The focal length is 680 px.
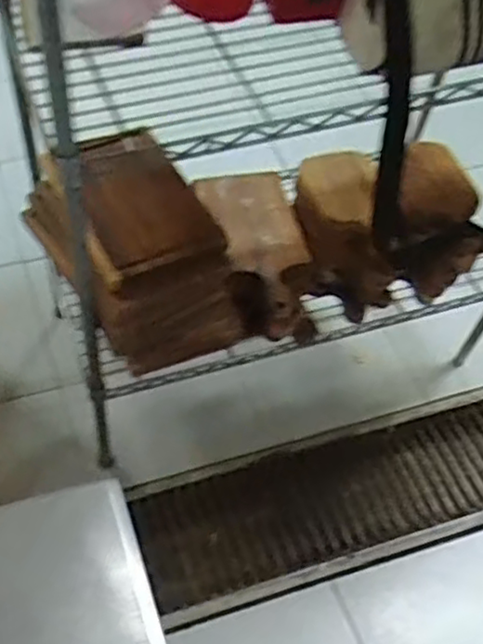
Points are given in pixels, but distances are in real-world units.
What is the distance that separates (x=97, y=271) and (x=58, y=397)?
23.60 inches

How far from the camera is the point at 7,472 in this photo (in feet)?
4.66

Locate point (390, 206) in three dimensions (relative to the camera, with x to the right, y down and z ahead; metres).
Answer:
(0.251, -0.193, 1.194)

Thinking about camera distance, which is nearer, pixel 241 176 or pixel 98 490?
pixel 98 490

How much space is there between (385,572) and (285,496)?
27.4cm

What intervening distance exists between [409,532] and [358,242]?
67.4cm

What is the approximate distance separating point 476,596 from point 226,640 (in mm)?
530

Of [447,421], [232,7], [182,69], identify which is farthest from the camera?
[447,421]

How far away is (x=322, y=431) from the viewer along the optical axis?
1610 mm

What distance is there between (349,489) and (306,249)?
0.60 meters

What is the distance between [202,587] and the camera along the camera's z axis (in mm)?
1418

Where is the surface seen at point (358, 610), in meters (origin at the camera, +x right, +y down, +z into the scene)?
(0.234, 0.573, 1.315)

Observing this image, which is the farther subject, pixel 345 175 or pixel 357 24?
pixel 345 175

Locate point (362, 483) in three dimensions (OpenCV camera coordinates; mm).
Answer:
(282, 379, 1570)

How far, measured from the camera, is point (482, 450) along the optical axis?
5.476ft

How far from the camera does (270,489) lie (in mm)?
1522

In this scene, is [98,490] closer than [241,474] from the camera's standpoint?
Yes

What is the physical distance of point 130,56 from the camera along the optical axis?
0.97 metres

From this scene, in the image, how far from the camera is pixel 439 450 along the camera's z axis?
1654 millimetres

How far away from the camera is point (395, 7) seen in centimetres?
97.8

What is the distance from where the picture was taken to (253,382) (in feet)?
5.22

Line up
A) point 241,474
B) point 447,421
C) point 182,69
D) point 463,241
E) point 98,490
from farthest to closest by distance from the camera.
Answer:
point 447,421 → point 241,474 → point 463,241 → point 182,69 → point 98,490

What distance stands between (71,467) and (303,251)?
68.1 centimetres
